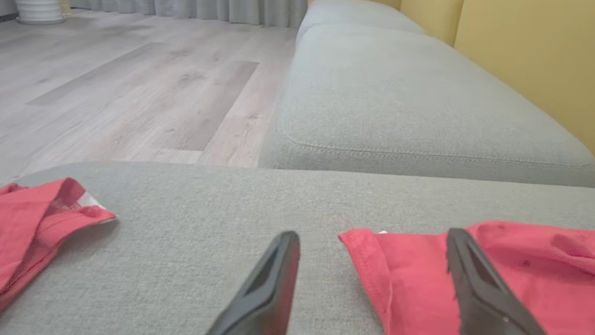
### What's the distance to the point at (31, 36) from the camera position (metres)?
Around 2.63 m.

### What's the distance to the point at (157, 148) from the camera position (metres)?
Around 1.29 m.

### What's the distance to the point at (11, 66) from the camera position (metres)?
Around 2.02 m.

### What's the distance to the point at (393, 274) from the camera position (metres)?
Around 0.21 m.

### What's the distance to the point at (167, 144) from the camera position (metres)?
Around 1.31 m.

